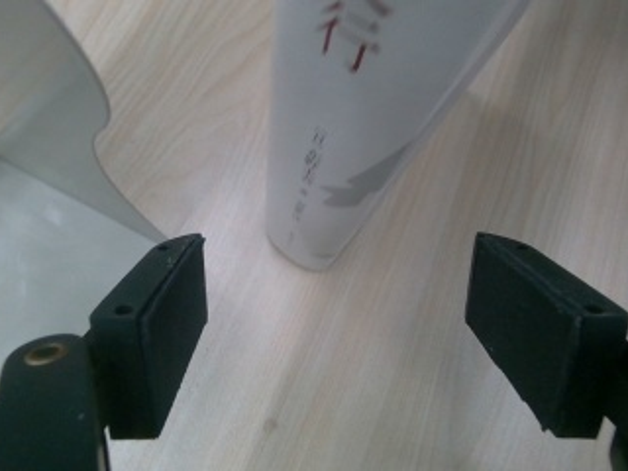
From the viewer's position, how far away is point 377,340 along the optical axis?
20.1cm

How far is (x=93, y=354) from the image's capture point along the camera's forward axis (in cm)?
6.6

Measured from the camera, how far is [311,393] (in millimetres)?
191

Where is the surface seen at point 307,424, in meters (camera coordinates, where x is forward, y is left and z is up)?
(0.186, 0.003, -0.083)

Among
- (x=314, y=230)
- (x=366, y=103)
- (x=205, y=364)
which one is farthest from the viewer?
(x=205, y=364)

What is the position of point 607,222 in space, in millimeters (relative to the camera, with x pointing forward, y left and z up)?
(234, -157, 7)

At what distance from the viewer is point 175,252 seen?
3.49 inches

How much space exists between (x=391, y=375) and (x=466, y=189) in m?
0.107

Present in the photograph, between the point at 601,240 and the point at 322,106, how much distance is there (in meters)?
0.194

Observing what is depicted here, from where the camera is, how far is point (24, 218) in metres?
0.207

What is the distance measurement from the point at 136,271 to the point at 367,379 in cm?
14.1

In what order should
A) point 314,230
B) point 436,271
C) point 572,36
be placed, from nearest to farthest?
point 314,230, point 436,271, point 572,36

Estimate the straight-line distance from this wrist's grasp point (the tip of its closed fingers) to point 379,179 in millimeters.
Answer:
38

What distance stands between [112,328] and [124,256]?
5.97 inches

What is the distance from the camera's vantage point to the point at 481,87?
25.9 centimetres

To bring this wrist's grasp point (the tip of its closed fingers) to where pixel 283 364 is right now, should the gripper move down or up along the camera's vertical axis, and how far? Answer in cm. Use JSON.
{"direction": "down", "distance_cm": 5.1}

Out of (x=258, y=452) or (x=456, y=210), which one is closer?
(x=258, y=452)

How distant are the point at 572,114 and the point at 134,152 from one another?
25.3 cm

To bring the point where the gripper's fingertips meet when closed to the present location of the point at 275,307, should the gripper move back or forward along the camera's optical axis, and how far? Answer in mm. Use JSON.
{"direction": "forward", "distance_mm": 89}

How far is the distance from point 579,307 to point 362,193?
82mm

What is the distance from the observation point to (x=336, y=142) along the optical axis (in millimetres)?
120

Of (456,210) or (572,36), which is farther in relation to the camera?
(572,36)

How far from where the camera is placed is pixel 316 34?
0.312 feet

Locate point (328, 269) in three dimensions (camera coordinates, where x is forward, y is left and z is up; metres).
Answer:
(0.211, -0.007, -0.017)

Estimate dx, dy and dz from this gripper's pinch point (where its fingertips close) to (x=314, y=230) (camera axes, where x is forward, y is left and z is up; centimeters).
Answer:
(5.7, 0.5, 1.0)

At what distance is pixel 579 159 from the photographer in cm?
24.7

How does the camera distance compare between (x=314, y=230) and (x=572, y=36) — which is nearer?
(x=314, y=230)
